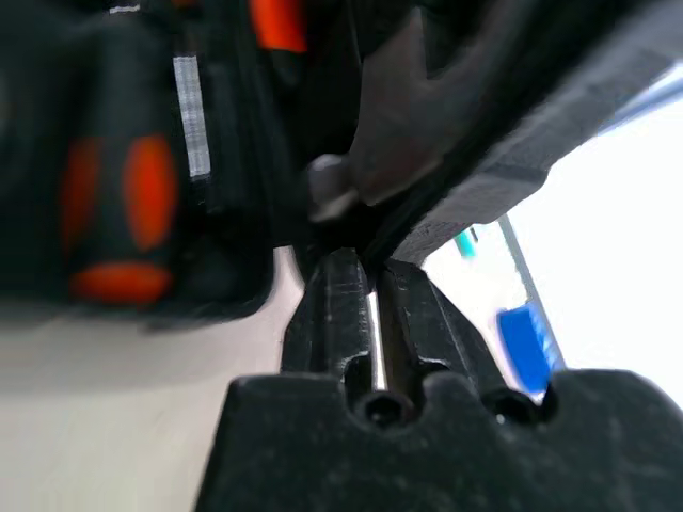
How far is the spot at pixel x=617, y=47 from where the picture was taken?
Depth: 6.3 cm.
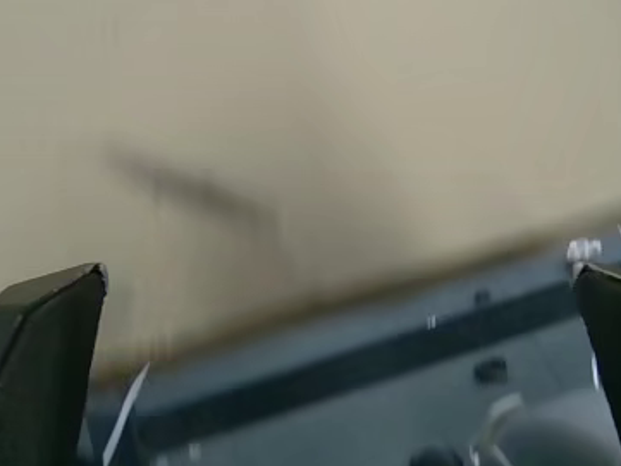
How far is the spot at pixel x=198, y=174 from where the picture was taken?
Depth: 13.3 cm.
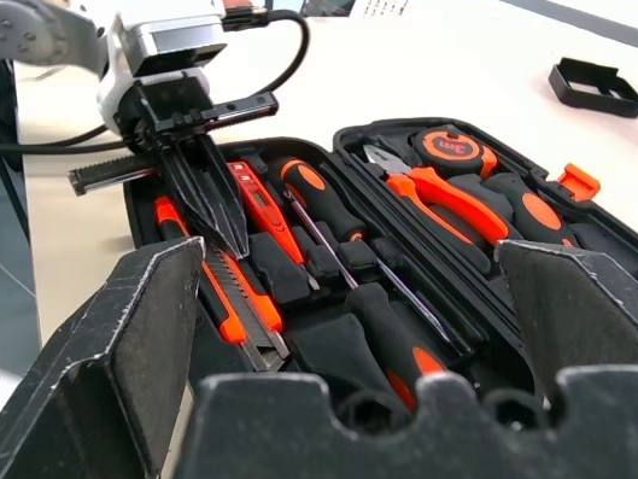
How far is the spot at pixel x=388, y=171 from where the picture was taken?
Depth: 33.9 cm.
